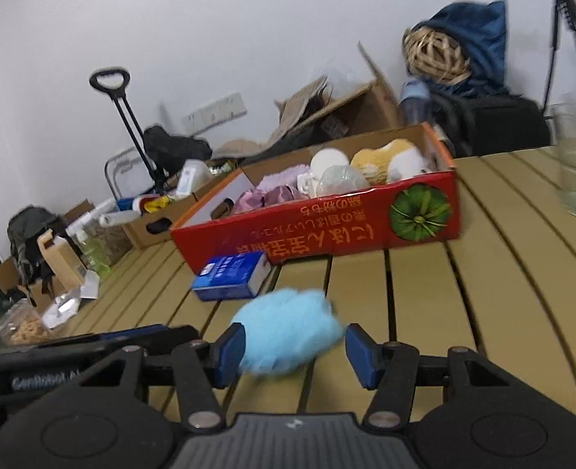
**Estimate the distance that separates the surface at (x=178, y=102) and the surface at (x=298, y=126). Measure in inches. A rough figure will do. Tell me briefly.**
Between the surface at (x=178, y=102) and the surface at (x=298, y=126), the distance is 27 in.

**What's the camera depth reading for the surface at (x=169, y=105)? Measure in inches. A rough figure will do. Tell me briefly.**
The camera is separated from the surface at (x=169, y=105) by 42 in.

**So how far away from us is the surface at (x=178, y=102) in this picture? Measure in inches. A rough figure will do. Tell me briefly.**
In this image, the depth of the surface at (x=178, y=102) is roughly 42 in.

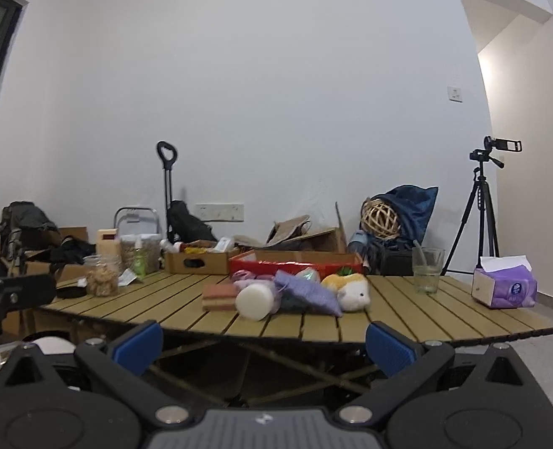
**Estimate the distance that separates the surface at (x=429, y=96) and the surface at (x=437, y=411). Measure in inches. A rough figure will do. Tell me briefly.**
Between the surface at (x=429, y=96) and the surface at (x=437, y=411), the distance is 70 in.

**What's the camera depth reading for the surface at (x=437, y=411)? Measure in inches. A rough figure will do. Tell me briefly.**
The camera is separated from the surface at (x=437, y=411) by 2 in.

**So how far away from us is the surface at (x=504, y=304) in this picture? Measure in inches. A rough figure will do. Tell me briefly.**
In this image, the depth of the surface at (x=504, y=304) is roughly 20 in.

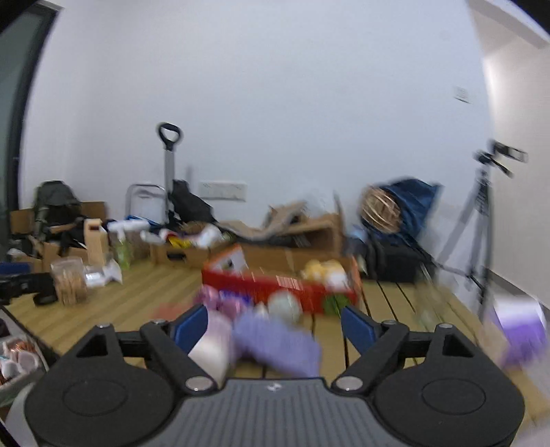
**Estimate the distance that separates the surface at (x=331, y=301) and the surface at (x=350, y=181). Measure in inches. A rough figure will do. Tell me briefly.**
Between the surface at (x=331, y=301) and the surface at (x=350, y=181), the distance is 34 in.

**What's the camera depth reading for the surface at (x=331, y=301)? Measure in inches. A rough figure will do. Tell me briefly.**
The camera is separated from the surface at (x=331, y=301) by 18 in.

**So how far away from us is the surface at (x=328, y=204) in this picture? Measure in inches. A rough figure will do. Tell me briefly.**
In this image, the depth of the surface at (x=328, y=204) is roughly 46 in.

